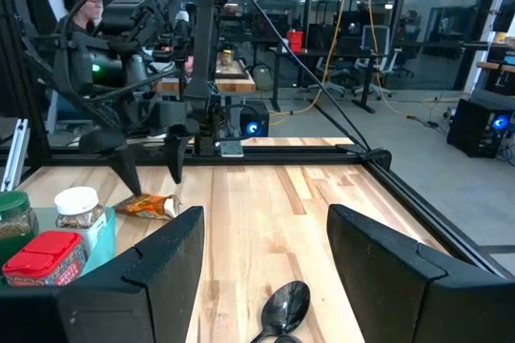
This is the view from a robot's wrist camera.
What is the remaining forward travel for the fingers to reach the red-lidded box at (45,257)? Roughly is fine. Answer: 6 inches
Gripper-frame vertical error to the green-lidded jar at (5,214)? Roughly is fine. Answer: down by 4 inches
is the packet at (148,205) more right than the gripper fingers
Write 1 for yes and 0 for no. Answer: 0
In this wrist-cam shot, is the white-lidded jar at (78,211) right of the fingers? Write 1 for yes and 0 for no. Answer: 0
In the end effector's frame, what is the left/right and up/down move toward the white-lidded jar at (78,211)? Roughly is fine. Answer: left by 8 inches, down by 4 inches
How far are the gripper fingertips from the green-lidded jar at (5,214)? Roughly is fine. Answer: 14 inches
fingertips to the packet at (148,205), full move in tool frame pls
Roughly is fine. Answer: left by 7 inches, down by 7 inches, forward by 14 inches
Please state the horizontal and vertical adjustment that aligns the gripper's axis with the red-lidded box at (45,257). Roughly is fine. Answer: left by 8 inches, down by 5 inches
